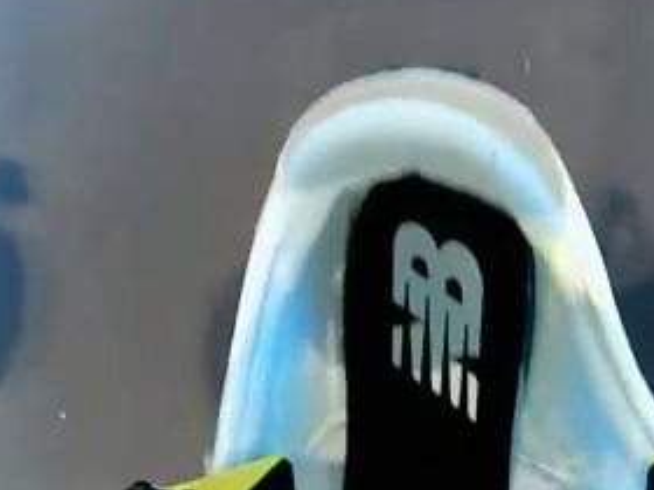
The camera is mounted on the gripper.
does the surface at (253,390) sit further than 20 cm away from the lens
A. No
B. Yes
A
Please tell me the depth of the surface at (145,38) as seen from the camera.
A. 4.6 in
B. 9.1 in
B
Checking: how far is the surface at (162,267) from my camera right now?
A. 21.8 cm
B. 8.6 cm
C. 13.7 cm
A
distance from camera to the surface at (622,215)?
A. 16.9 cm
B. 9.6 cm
A
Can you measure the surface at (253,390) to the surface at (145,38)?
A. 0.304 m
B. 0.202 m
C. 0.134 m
B
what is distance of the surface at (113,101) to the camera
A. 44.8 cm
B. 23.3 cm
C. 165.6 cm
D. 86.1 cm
B
